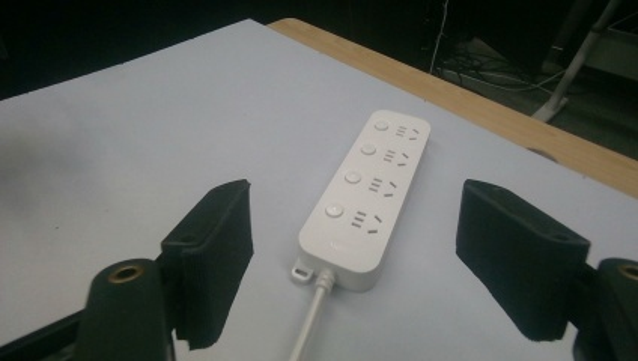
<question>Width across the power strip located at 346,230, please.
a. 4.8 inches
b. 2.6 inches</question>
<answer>b</answer>
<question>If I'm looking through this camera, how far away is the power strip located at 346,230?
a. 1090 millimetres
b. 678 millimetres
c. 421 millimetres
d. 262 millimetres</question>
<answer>d</answer>
